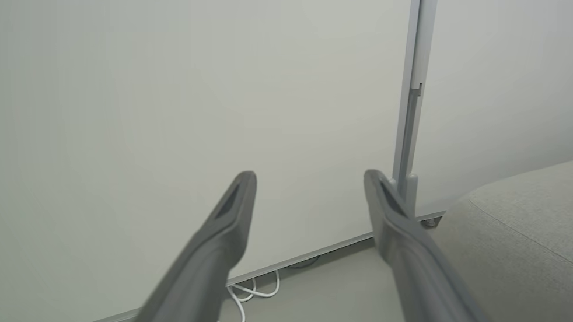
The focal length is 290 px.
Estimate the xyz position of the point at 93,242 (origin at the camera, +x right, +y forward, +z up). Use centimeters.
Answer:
(-36.1, 56.7, -15.3)

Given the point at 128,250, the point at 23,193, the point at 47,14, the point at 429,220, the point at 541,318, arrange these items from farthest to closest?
the point at 429,220 → the point at 128,250 → the point at 23,193 → the point at 47,14 → the point at 541,318

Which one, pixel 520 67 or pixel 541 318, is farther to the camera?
pixel 520 67

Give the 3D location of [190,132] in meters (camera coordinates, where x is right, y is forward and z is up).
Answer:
(-0.177, 0.554, 0.053)

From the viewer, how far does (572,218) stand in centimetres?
37.3

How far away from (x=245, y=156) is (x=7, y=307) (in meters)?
0.52

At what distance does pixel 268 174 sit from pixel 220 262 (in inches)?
22.11

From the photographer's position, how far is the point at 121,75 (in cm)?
48.6

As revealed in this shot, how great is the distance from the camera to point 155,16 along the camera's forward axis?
1.545ft

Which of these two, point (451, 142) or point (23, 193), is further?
point (451, 142)

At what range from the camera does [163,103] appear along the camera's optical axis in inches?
20.52

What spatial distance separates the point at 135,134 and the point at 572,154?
1.62 metres

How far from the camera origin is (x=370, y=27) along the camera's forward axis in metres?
0.59

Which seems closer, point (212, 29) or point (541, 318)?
point (541, 318)

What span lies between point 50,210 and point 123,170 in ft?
0.45

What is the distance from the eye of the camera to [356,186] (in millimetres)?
739

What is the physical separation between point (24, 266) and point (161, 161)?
304mm

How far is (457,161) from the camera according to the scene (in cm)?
84.7

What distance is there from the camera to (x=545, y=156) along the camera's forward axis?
1019 mm

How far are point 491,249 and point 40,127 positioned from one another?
742mm

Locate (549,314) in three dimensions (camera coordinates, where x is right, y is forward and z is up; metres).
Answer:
(0.351, 0.334, -0.207)

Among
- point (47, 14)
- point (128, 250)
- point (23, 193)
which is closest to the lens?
point (47, 14)

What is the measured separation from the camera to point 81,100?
0.48 meters
